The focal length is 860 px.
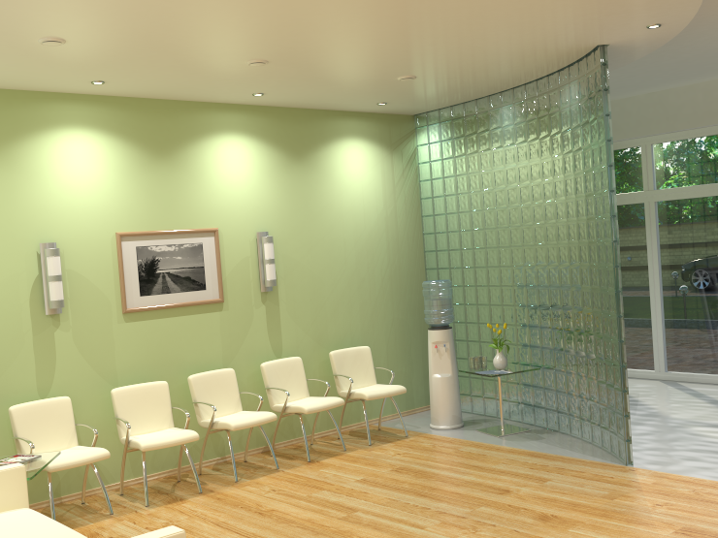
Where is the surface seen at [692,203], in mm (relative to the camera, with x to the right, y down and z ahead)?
(3936, -779, 10057)

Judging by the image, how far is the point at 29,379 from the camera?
22.8 ft

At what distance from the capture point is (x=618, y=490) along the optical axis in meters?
6.20

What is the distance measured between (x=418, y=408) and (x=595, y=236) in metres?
3.34

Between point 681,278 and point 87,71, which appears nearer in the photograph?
point 87,71

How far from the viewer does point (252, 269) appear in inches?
327

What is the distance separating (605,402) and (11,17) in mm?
5320

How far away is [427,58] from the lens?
6.80m

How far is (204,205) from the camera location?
7.99 metres

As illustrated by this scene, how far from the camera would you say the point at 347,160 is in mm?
9107

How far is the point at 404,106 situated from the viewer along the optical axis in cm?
905

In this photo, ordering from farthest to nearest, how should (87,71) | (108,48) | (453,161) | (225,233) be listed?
(453,161) → (225,233) → (87,71) → (108,48)

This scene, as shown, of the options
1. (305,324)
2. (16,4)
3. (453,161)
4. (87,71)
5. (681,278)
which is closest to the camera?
(16,4)

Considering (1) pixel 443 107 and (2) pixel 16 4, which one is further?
(1) pixel 443 107

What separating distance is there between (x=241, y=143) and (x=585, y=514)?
4645mm

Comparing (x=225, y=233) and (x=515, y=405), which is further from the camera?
(x=515, y=405)

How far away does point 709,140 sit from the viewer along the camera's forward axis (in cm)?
984

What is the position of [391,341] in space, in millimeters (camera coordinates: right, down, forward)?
(358, 799, 9428)

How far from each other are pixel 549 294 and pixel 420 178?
7.63 ft

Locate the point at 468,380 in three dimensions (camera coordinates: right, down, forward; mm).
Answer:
(1194, 1220, 9362)

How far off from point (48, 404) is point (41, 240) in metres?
1.32

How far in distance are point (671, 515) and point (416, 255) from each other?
4718mm

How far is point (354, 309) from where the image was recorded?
9107 mm
